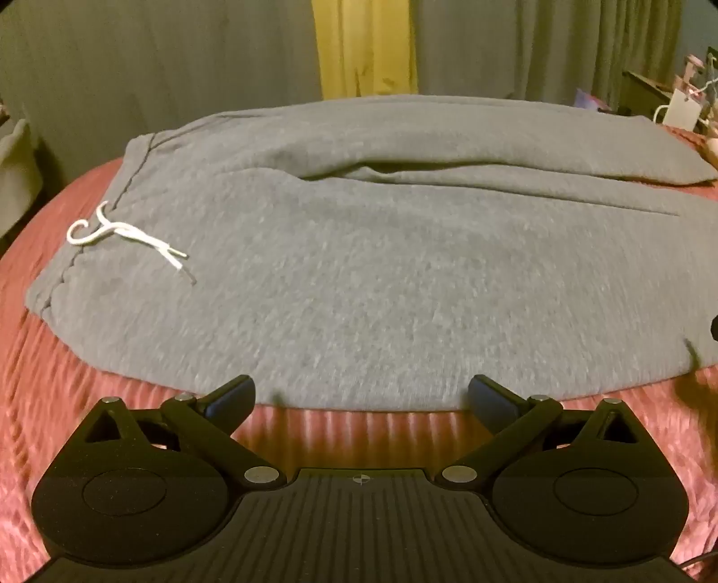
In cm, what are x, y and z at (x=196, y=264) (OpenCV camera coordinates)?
(-12.8, -2.9, 23.4)

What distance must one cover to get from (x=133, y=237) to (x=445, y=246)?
276mm

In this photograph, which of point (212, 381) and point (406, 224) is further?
point (406, 224)

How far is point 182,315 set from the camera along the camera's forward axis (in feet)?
0.691

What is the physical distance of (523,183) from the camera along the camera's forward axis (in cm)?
26.9

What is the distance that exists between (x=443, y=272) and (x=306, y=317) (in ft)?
0.303

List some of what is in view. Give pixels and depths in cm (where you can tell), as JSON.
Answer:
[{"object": "red bedspread", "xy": [90, 403]}, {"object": "grey pants", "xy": [359, 278], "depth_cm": 21.7}]

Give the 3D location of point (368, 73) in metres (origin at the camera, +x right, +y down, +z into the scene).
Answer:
(0.013, -0.800, 0.979)

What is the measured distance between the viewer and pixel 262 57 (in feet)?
2.787

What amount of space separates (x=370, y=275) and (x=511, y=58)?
1.277m

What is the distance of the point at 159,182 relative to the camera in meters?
0.303

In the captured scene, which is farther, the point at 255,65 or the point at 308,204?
the point at 255,65

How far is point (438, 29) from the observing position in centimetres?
84.8

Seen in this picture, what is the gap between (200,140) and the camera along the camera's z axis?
0.343 m

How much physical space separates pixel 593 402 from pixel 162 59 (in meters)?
1.331

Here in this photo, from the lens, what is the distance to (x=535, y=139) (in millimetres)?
292

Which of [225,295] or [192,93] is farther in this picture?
[192,93]

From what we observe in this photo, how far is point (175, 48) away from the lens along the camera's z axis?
73.4cm
